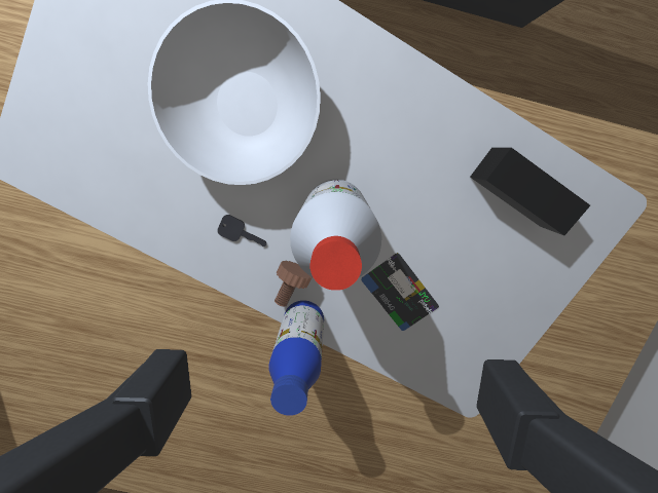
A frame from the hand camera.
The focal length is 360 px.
Is the bottle at 335,221 more remote from the camera than the card at 400,292? True or false?
False.
Depth to the bolt at 291,280, please. Tell me briefly.
Depth: 378 mm.
Can you tell how far the bowl at 233,91 is from the camera? Tell me briefly.
It's roughly 361 mm from the lens.
is the key at 236,230 closer than 160 mm to the camera
True or false?
False.
How far does the camera sit from the surface at 87,270? Tell me briefly.
Approximately 420 mm.
Between the surface at 119,277 and the block at 529,190, which is at greater depth? Tell me briefly.
Probably the surface at 119,277.
